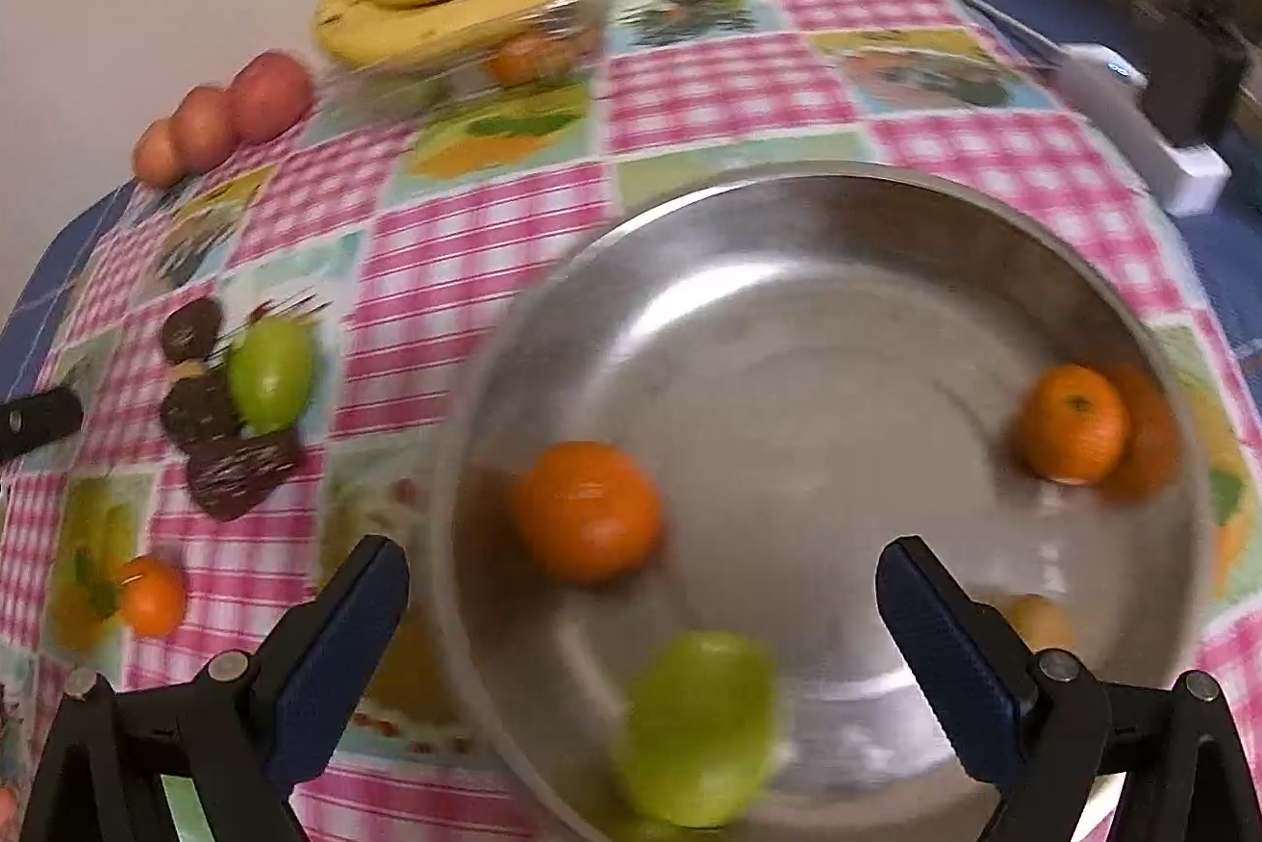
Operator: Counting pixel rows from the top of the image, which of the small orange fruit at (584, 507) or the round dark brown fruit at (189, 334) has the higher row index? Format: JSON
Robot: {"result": "the small orange fruit"}
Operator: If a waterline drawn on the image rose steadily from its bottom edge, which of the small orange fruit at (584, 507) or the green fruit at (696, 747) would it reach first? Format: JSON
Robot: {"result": "the green fruit"}
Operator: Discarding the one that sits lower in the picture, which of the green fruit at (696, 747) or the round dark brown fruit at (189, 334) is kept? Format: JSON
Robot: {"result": "the round dark brown fruit"}
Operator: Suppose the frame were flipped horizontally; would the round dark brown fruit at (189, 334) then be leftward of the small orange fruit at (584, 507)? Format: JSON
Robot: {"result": "no"}
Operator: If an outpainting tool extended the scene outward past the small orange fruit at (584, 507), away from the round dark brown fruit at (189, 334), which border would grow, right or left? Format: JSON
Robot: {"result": "right"}
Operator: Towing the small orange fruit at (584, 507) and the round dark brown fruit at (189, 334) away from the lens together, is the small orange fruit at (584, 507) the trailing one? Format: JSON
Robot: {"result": "yes"}
